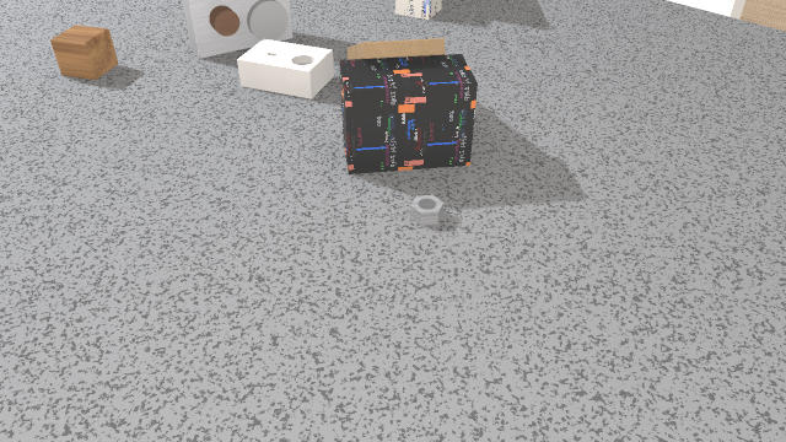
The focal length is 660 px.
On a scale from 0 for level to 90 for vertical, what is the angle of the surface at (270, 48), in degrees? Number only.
0
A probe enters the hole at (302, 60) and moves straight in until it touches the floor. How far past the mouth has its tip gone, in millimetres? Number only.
7
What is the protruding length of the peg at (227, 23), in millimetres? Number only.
15
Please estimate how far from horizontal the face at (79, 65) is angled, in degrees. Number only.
90
